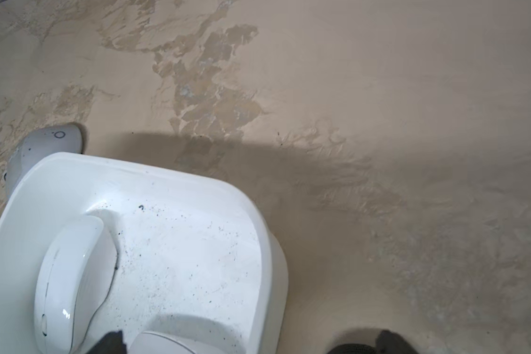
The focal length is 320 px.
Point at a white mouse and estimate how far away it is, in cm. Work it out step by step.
Location: (82, 255)
Opposite edges: (38, 277), (106, 296)
Span in pixels = √((106 − 38)² + (296 − 277)²) = 71 px
True span ≈ 5.8 cm
Depth = focal length × true span ÷ span in pixels = 320 × 5.8 ÷ 71 = 26.1 cm
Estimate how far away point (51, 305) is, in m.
0.260
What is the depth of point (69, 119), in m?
0.394
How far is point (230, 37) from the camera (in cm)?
32.4
